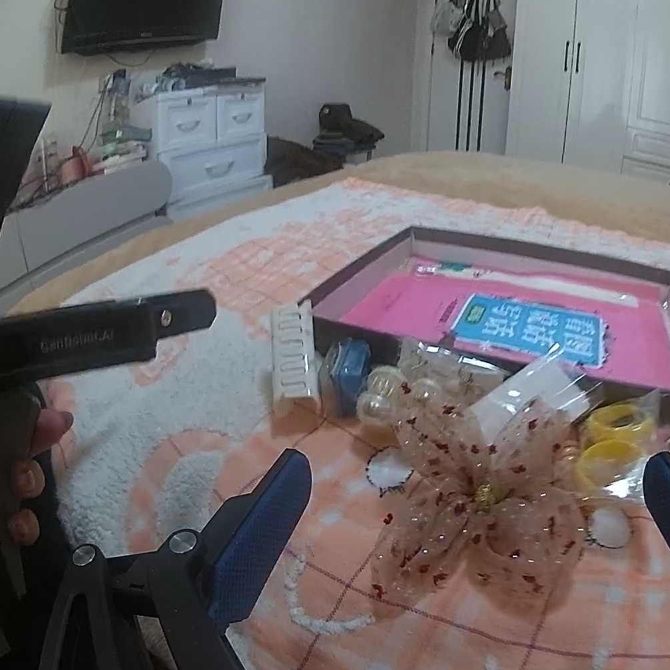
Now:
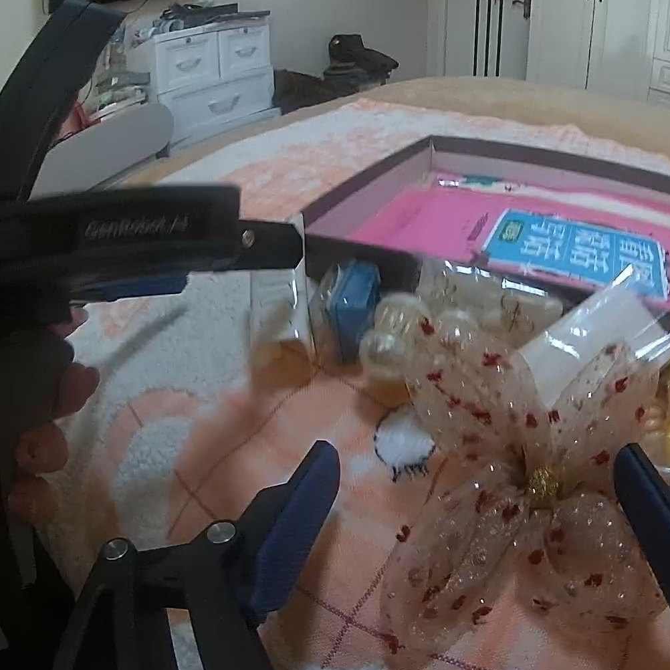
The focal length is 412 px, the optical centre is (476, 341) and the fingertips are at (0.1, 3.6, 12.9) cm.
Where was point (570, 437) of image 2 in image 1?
[501, 461]
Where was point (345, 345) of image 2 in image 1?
[345, 403]
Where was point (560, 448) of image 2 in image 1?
[496, 469]
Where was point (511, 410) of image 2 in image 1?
[461, 442]
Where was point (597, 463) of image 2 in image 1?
[519, 479]
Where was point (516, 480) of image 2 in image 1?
[466, 491]
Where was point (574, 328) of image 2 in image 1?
[510, 391]
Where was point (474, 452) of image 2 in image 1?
[436, 470]
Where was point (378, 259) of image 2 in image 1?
[368, 338]
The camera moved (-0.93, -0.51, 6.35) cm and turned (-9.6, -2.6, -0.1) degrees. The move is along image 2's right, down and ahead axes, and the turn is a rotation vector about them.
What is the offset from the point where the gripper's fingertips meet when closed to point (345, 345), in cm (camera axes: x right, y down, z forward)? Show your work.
Same point in image 1: (345, 403)
Lens distortion: too large to triangulate
Depth by eye ≈ 16.9 cm
Right of the camera ≈ -5.6 cm
Down from the camera ≈ 0.1 cm
From the fingertips = (right, down, depth) − fingertips = (-5.6, 0.1, 16.9) − (0.1, 3.6, 12.9) = (-5.7, -3.5, 4.0) cm
If I closed now, would that point be between the fingertips? no
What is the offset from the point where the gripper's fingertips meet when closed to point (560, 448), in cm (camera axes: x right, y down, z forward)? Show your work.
Same point in image 1: (496, 469)
Lens distortion: small
Without the rotation = (496, 469) rotated by (9.6, 2.6, 0.1) degrees = (514, 397)
Parallax in y = 397 − 448 = -51 px
Pixels from centre = 397 − 341 = 56 px
Depth = (focal length × move down − pixels from centre × move ahead) ÷ parallax = (412 × (-0.51) − 56 × 6.35) ÷ (-51) = (-210.12 − 355.6) ÷ (-51) = -565.72 ÷ (-51) = 11.1 cm
Right of the camera = (x − centre x) × depth ÷ focal length = (560 − 476) × 11.1 ÷ 412 = 2.3 cm
Down from the camera = (y − centre y) × depth ÷ focal length = (448 − 341) × 11.1 ÷ 412 = 2.9 cm
From the fingertips = (right, down, depth) − fingertips = (2.3, 2.9, 11.1) − (0.1, 3.6, 12.9) = (2.2, -0.7, -1.8) cm
If I closed now, would that point be between the fingertips? maybe
